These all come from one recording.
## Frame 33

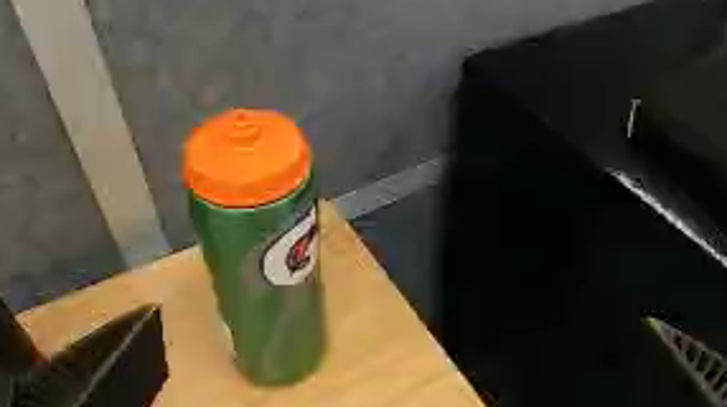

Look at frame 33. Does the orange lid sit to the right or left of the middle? Left.
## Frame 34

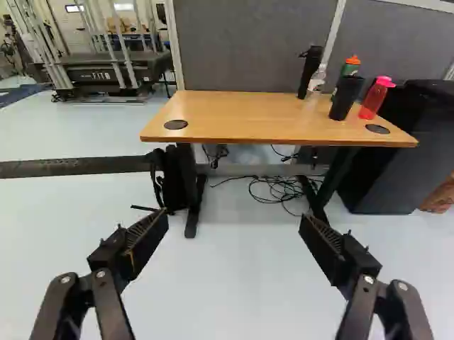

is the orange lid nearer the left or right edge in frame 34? Right.
